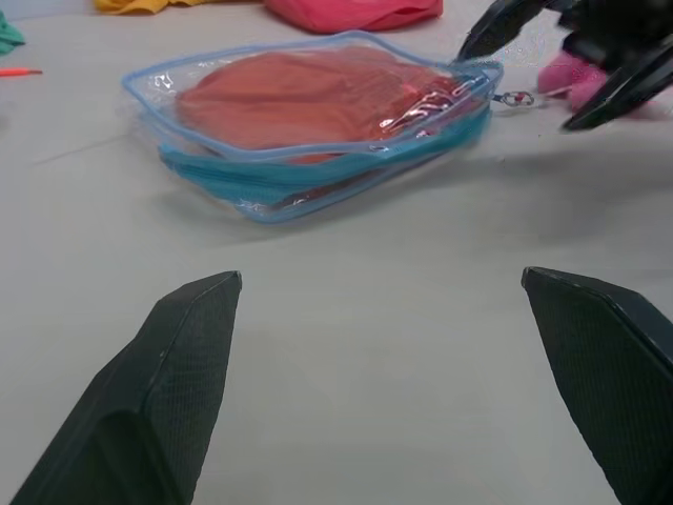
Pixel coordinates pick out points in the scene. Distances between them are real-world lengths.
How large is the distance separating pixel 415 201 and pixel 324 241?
6.8 centimetres

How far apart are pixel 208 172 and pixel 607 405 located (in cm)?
20.7

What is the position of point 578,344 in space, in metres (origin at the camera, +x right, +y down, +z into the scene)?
(0.047, 0.017, 0.078)

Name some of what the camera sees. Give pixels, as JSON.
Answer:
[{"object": "pink plush charm", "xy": [573, 77]}]

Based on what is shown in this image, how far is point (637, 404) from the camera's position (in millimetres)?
63

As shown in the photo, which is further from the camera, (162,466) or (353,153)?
(353,153)

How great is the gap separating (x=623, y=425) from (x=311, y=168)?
7.19 inches

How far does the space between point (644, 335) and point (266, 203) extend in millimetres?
194

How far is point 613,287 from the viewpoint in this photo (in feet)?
0.251

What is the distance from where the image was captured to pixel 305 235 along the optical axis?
0.230m

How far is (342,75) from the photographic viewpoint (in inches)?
13.24

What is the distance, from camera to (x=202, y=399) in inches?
2.87

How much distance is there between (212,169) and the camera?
8.84 inches

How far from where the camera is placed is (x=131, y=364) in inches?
2.45

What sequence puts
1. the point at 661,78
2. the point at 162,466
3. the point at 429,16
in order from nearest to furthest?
1. the point at 162,466
2. the point at 661,78
3. the point at 429,16

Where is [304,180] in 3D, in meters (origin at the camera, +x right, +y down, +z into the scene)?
(-0.016, -0.040, 0.225)

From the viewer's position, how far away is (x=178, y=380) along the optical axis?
65mm

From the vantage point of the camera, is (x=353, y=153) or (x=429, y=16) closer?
(x=353, y=153)
